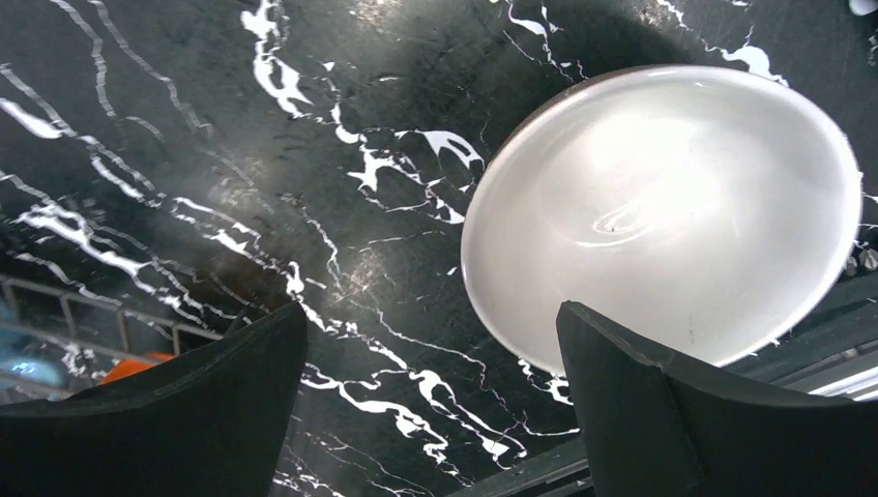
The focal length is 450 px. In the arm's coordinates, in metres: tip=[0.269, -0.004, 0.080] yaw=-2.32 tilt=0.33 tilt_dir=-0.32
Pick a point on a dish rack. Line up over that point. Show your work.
Dish rack: at (62, 344)
Spot straight below the gripper: (442, 208)
Gap right in the picture ≈ -0.253 m
Gap up in the picture ≈ -0.116 m
Picture right, in the arm's axes = (cos(yaw), sin(yaw)) = (cos(-2.32), sin(-2.32)) = (-0.681, -0.732)
Picture up, in the arm's axes = (-sin(yaw), cos(yaw)) = (0.732, -0.681)
Move = gap right × picture right + gap up × picture up = -0.253 × (-0.681, -0.732) + (-0.116) × (0.732, -0.681) = (0.087, 0.264) m
New position = tip + move = (0.269, -0.004) + (0.087, 0.264) = (0.356, 0.260) m
Length of the move = √(0.087² + 0.264²) = 0.278 m
Lined up before the move (within 0.02 m)? 0.278 ≥ 0.02, so no
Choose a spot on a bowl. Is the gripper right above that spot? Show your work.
Bowl: at (666, 204)
Spot straight below the gripper: (442, 208)
Gap right in the picture ≈ 0.093 m
Gap up in the picture ≈ 0.013 m
Picture right, in the arm's axes = (cos(yaw), sin(yaw)) = (cos(-2.32), sin(-2.32)) = (-0.681, -0.732)
Picture up, in the arm's axes = (-sin(yaw), cos(yaw)) = (0.732, -0.681)
Move = gap right × picture right + gap up × picture up = 0.093 × (-0.681, -0.732) + 0.013 × (0.732, -0.681) = (-0.054, -0.077) m
New position = tip + move = (0.269, -0.004) + (-0.054, -0.077) = (0.215, -0.081) m
Length of the move = √((-0.054)² + (-0.077)²) = 0.094 m
Lined up (within 0.02 m)? 0.094 ≥ 0.02, so no
